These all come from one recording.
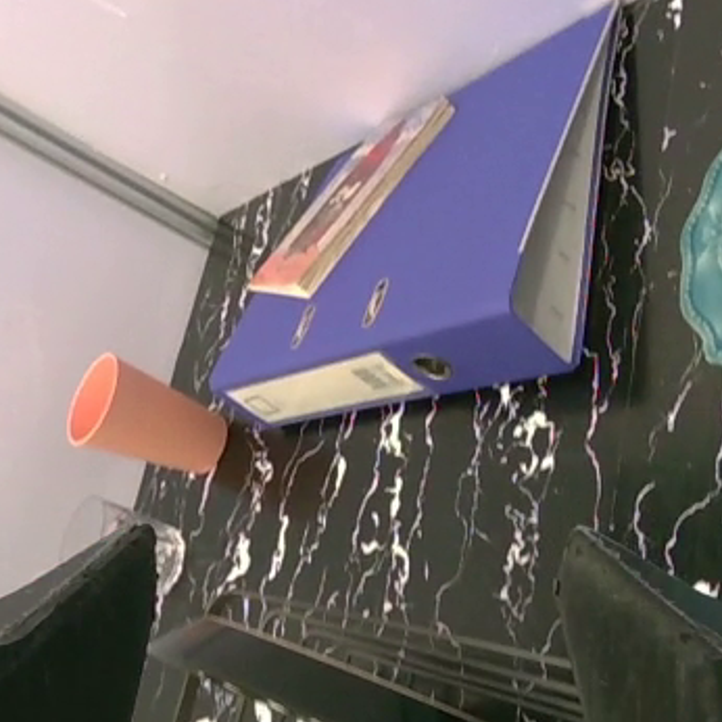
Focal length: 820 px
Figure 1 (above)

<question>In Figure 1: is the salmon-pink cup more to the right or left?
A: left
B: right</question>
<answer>A</answer>
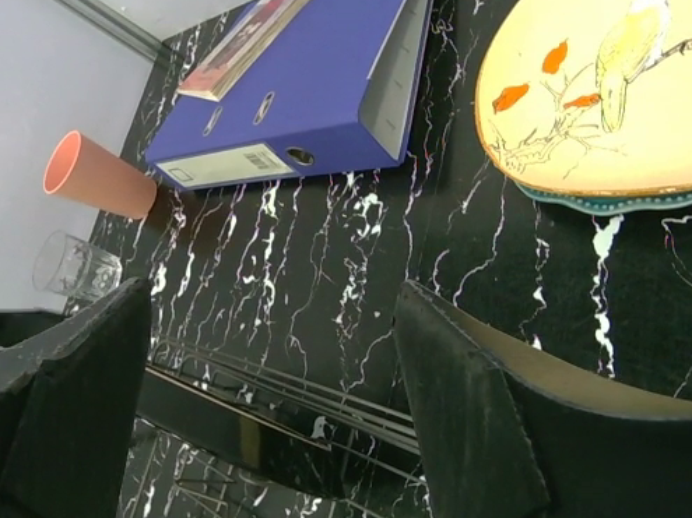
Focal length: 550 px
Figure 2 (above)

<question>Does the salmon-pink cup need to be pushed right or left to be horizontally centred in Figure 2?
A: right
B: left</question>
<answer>A</answer>
